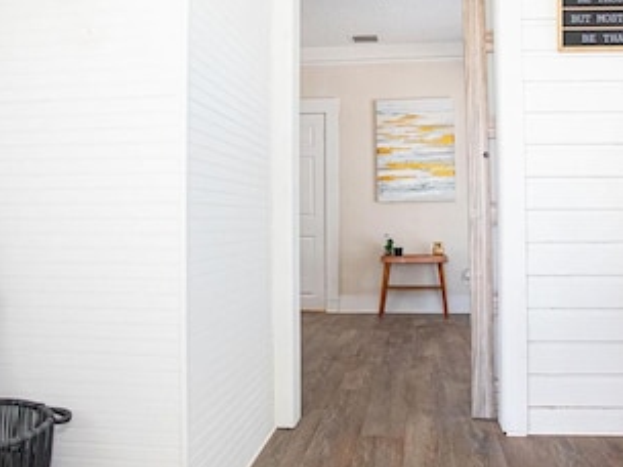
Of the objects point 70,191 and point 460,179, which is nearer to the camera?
point 70,191

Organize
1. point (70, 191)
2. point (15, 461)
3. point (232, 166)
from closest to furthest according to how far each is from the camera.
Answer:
point (15, 461)
point (70, 191)
point (232, 166)

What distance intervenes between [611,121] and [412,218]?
295 cm

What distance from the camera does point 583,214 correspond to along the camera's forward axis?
1986mm

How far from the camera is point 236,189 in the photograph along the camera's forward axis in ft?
5.87

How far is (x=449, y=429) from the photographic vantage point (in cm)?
212

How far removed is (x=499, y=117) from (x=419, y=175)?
2.78m

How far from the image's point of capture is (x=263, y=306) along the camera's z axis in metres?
2.08

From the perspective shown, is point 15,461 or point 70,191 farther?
point 70,191

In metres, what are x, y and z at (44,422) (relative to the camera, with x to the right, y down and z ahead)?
(-0.62, 0.44, 1.33)

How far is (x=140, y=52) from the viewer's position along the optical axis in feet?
4.60

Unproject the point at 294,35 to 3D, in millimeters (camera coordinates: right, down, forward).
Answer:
(-62, -860, 2214)

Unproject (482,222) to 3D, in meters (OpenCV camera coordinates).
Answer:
(0.77, -0.06, 2.26)

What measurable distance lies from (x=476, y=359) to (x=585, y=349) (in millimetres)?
443

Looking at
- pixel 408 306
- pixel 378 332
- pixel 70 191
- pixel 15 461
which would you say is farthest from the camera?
pixel 408 306

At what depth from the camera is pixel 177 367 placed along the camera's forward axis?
1.39 m

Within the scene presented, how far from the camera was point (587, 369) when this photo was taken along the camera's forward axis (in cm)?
201

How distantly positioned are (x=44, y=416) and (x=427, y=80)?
429cm

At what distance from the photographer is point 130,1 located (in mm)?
1403

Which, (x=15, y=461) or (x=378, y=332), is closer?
(x=15, y=461)

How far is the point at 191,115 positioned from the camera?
142 centimetres

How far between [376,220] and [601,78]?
3.07m

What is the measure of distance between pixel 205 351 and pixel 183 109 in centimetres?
67
